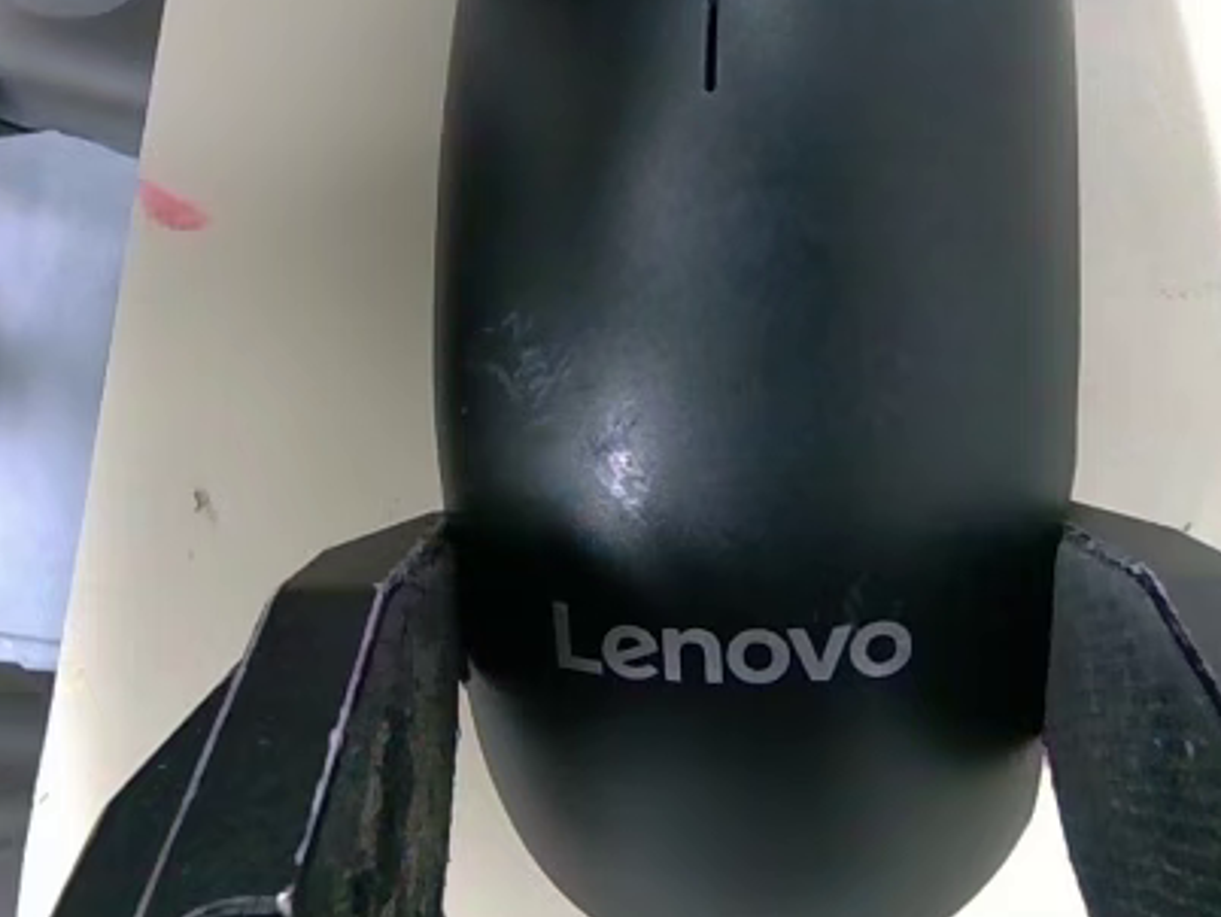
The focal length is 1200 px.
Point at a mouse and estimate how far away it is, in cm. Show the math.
Pixel: (757, 198)
Edge pixels: (438, 359), (1076, 359)
Apparent size = 1076 - 438 = 638 px
True size ≈ 5.1 cm
Distance = focal length * true size / apparent size = 1200 * 5.1 / 638 = 9.6 cm
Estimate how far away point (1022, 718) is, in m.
0.092
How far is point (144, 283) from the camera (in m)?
0.145
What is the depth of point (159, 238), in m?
0.145
